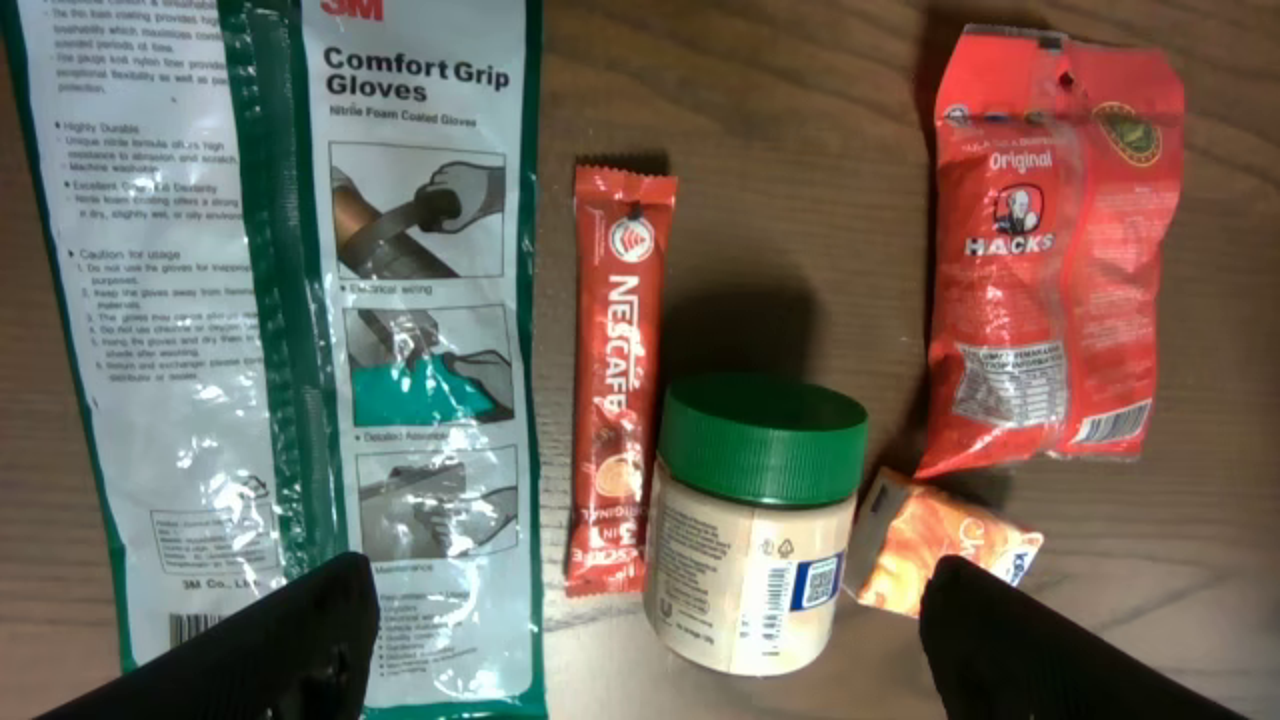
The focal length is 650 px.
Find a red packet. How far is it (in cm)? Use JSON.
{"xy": [625, 201], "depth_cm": 21.0}
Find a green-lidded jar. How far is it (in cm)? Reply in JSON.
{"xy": [763, 447], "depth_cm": 18.3}
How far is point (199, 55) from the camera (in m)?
0.17
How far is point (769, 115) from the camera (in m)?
0.22
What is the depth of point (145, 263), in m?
0.18
